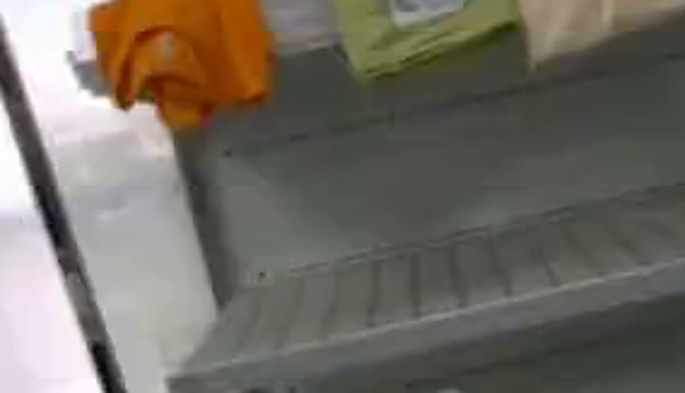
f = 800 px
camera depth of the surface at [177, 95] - 93.0 centimetres
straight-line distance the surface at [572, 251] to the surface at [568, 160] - 26.7 centimetres
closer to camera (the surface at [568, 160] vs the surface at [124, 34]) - the surface at [124, 34]
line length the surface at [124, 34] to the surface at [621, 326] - 85.9 centimetres
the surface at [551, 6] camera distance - 87.6 centimetres
